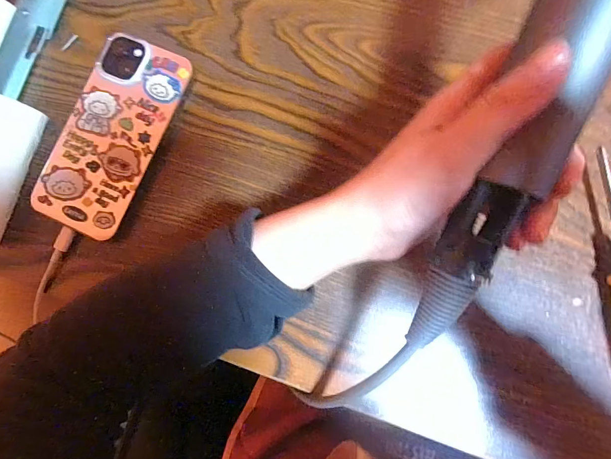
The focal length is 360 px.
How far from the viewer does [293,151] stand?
255 mm

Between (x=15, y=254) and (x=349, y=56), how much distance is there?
0.954 ft

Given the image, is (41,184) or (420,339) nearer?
(420,339)

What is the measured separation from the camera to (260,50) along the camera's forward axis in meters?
0.260

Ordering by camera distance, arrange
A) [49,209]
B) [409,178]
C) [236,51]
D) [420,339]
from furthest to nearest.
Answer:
[236,51], [49,209], [420,339], [409,178]

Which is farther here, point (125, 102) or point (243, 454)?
point (243, 454)

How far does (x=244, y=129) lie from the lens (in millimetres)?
255

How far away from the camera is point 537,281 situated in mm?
250

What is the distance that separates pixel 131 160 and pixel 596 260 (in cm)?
31.6

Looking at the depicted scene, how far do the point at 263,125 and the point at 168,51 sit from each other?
88 mm

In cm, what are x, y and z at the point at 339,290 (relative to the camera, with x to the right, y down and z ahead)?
(2.2, 4.2, 24.6)

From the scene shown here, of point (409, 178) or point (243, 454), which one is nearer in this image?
point (409, 178)

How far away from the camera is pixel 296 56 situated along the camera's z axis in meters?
0.261

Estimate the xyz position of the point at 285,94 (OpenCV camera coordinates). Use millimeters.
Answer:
(-16, -98, 258)

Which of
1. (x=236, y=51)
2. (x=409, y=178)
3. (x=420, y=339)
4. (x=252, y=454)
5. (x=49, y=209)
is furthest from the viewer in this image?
(x=252, y=454)

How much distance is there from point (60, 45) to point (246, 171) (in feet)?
0.577

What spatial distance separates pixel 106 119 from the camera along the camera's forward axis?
0.792 ft

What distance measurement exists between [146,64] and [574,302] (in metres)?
0.332

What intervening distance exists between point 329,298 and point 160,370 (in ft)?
0.480

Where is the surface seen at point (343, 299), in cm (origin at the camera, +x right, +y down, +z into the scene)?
(2.5, 4.8, 24.6)

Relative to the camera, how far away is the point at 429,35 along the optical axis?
26.3cm

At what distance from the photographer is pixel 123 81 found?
244mm

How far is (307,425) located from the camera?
367 millimetres
